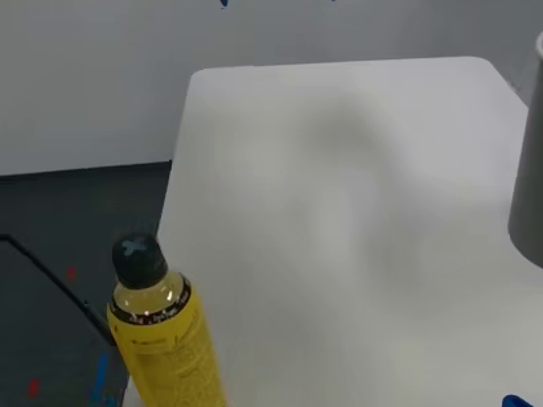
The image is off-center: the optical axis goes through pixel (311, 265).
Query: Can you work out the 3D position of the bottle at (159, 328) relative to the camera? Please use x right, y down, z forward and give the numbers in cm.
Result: (-9.9, 4.0, 33.8)
